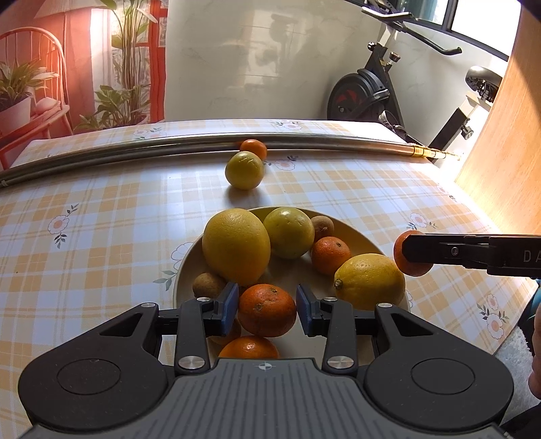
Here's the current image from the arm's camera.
the spot at (194, 55) depth estimate	42 inches.
the spot at (307, 245) observed depth	9 inches.
the spot at (297, 105) observed depth	58 inches.
farther item, the spot at (414, 309) vs the spot at (365, 41)	The spot at (365, 41).
closer to viewer the spot at (332, 232) vs the spot at (373, 91)	The spot at (332, 232).
